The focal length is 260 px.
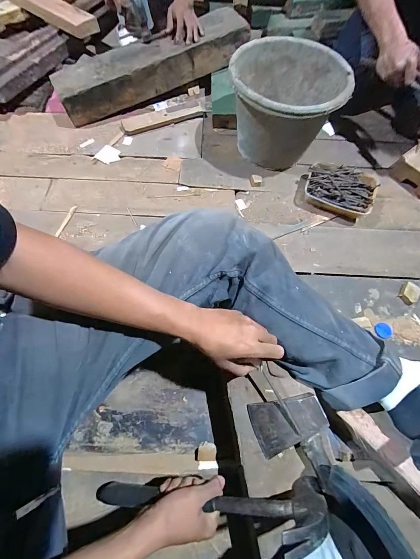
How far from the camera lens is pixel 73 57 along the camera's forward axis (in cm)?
93.3

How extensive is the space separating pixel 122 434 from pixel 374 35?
115.6cm

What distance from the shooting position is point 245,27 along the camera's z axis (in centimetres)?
79.4

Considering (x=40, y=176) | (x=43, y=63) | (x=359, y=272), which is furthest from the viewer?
(x=43, y=63)

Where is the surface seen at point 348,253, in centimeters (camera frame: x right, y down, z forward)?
(34.7, -6.5, 65.6)

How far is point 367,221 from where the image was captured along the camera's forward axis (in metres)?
0.702

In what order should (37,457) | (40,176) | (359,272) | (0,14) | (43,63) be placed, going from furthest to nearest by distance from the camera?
(0,14) → (43,63) → (40,176) → (359,272) → (37,457)

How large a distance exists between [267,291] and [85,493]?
45.4cm

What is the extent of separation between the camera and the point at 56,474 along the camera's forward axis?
31.2 cm

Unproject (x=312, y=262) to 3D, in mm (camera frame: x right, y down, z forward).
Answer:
(250, -41, 641)

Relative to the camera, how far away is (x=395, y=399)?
1.400 feet

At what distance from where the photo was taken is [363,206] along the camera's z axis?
26.32 inches

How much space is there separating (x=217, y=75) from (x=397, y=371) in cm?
96.7

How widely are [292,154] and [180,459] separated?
768mm

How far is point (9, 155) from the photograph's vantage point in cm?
77.0

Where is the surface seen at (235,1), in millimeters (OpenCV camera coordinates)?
(103, -1136, 1071)

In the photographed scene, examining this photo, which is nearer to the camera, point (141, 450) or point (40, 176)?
point (141, 450)

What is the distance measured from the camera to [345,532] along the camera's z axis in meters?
0.324

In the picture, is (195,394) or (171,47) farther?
(171,47)

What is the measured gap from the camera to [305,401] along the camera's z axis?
40.4 centimetres

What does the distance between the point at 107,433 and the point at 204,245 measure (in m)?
0.386

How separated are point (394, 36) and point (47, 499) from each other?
110.9cm

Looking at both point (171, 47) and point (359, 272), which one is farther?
point (171, 47)
